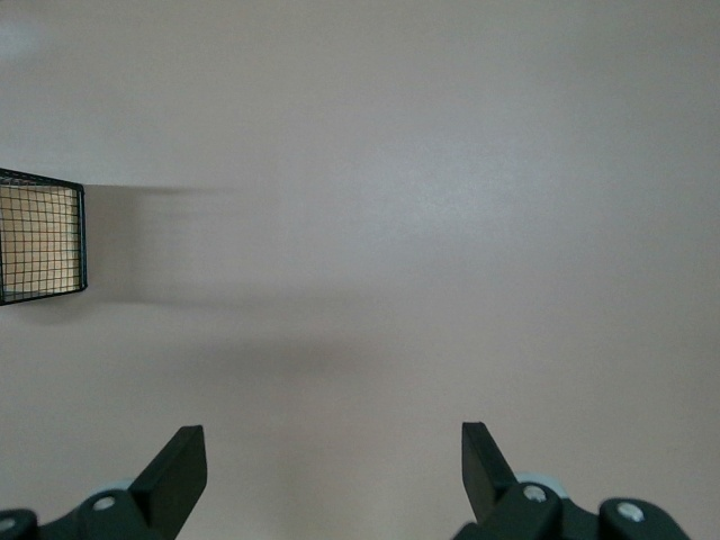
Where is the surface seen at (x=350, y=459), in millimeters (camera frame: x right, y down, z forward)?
(-19, 286, 661)

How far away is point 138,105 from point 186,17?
14.1 cm

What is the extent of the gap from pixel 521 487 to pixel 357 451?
1.957ft

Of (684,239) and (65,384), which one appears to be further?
(65,384)

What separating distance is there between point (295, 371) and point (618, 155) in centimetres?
55.7

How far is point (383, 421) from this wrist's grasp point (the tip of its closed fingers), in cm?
51.8

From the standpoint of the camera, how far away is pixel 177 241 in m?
0.640

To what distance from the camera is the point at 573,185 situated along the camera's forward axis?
2.007 ft

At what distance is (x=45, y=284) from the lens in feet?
2.091

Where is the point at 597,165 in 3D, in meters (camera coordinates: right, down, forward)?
(0.330, -0.149, 0.608)

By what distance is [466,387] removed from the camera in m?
0.644

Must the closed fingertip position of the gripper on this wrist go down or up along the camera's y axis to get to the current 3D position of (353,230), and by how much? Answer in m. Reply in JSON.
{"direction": "up", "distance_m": 0.120}

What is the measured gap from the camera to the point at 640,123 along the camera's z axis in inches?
23.59

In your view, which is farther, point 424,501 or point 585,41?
point 424,501

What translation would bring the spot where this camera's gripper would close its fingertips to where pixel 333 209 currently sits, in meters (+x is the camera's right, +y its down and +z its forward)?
(-0.031, -0.149, 0.465)

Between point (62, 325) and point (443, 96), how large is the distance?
2.167ft

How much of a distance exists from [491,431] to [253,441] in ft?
1.180

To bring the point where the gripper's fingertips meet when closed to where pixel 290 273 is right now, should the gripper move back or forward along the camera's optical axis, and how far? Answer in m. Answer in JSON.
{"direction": "forward", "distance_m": 0.475}

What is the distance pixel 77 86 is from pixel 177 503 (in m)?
0.702

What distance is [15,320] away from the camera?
659 mm

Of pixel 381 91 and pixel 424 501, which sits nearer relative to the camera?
pixel 381 91

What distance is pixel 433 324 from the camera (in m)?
0.638

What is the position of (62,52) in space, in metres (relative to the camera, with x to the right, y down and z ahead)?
(-0.434, -0.317, 0.623)

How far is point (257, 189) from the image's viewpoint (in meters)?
0.630

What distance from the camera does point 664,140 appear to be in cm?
59.9
